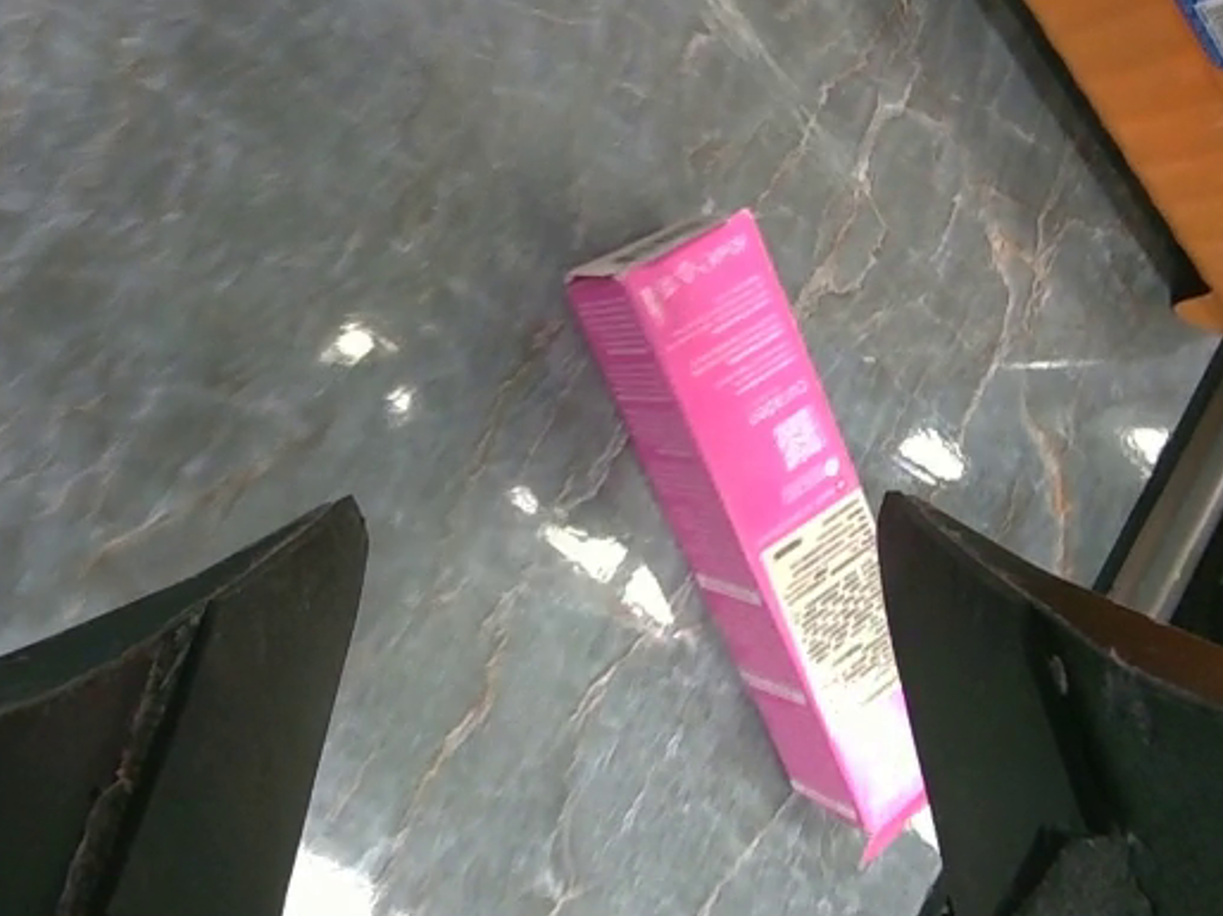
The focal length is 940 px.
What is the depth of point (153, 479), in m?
0.190
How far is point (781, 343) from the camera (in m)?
0.218
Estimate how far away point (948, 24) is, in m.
0.285
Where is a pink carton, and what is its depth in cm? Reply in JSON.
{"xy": [688, 322], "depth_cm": 20.8}
